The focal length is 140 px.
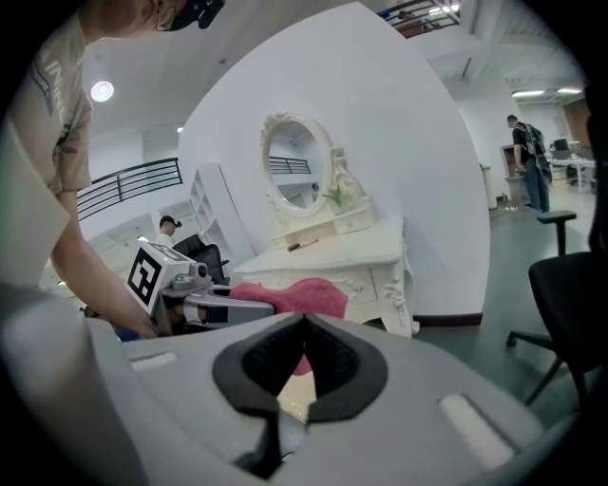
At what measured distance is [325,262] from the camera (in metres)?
0.444

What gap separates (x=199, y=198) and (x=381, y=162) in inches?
85.19

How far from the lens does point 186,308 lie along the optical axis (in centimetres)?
12.6

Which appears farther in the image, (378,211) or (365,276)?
(378,211)

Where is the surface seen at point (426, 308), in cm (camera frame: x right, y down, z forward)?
(75.5, 43.7, 69.8)

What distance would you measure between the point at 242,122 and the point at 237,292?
4.891ft

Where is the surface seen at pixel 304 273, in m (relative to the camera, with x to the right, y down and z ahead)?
(-0.008, 0.132, 0.546)

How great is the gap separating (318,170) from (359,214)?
39.7cm

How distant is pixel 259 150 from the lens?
0.968m

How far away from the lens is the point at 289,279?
0.635m

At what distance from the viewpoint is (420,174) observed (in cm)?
52.8

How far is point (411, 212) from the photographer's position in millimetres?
613

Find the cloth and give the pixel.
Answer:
(305, 296)

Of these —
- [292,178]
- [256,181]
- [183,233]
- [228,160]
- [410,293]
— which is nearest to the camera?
[410,293]

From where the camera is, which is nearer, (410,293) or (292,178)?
(410,293)

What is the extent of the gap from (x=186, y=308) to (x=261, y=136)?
45.51 inches

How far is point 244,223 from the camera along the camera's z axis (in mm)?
1574

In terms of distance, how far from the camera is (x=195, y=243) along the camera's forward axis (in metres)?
1.151
